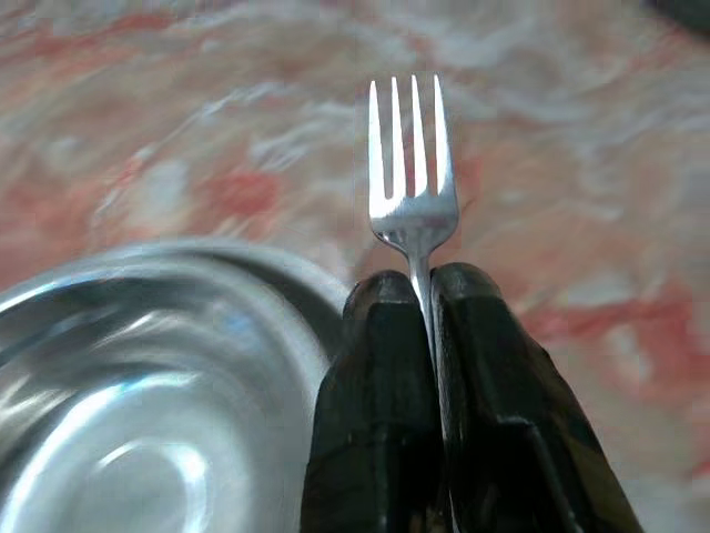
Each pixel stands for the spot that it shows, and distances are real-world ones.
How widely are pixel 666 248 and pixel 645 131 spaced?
9.0 cm

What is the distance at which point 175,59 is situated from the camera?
1.138 feet

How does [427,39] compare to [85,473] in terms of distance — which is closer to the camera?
[85,473]

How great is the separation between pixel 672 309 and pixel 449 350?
166mm

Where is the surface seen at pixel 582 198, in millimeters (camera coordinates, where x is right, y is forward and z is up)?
(118, 229, 34)

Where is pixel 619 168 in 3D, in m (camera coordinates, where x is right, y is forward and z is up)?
(0.145, 0.241, 0.053)

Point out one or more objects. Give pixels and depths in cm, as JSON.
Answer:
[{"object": "silver fork", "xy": [415, 220], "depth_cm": 11.4}]

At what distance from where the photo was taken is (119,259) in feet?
0.537

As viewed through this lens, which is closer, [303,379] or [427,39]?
[303,379]

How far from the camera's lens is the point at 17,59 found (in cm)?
36.7

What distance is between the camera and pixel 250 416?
14.2 cm

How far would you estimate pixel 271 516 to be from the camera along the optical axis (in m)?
0.125

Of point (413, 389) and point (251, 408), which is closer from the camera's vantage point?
point (413, 389)

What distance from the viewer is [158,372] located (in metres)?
0.158

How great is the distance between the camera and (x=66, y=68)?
352 millimetres

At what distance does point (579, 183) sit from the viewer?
0.236 metres

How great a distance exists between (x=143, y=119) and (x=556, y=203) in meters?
0.267
